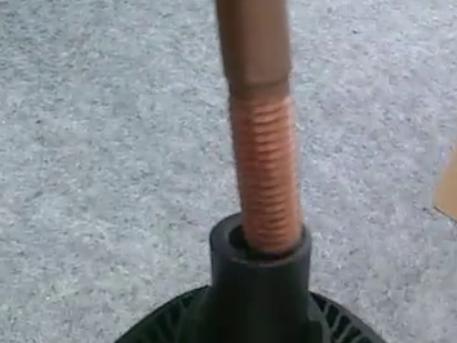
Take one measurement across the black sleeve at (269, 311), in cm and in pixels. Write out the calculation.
Physical size ~ 2.1 cm
Edge pixels: (206, 306), (306, 315)
Size in the image = sqrt((306 - 206)**2 + (315 - 306)**2) = 100 px
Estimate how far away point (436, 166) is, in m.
0.391
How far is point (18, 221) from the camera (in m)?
0.323
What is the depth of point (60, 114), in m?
0.382
